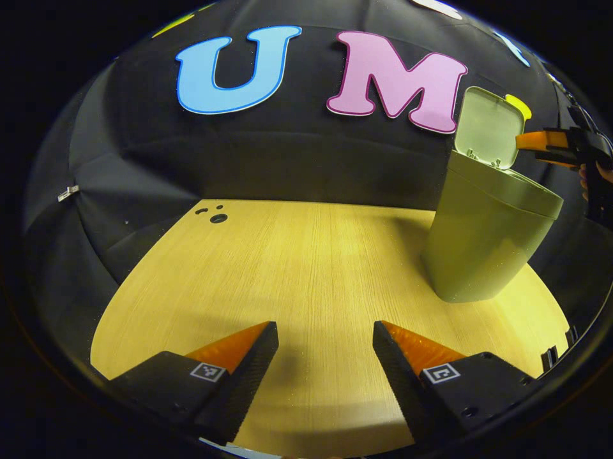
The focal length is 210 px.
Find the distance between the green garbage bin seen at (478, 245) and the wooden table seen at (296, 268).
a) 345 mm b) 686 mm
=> a
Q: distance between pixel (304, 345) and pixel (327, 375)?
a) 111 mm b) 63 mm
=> b
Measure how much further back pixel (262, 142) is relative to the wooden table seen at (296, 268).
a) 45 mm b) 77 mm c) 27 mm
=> b
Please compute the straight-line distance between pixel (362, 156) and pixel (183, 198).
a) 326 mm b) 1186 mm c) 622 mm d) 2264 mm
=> c
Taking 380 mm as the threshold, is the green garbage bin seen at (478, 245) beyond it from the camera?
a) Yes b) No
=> b
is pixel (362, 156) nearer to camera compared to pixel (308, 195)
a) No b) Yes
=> b
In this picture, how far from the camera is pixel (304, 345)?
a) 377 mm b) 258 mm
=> b
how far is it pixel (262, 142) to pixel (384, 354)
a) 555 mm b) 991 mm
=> a
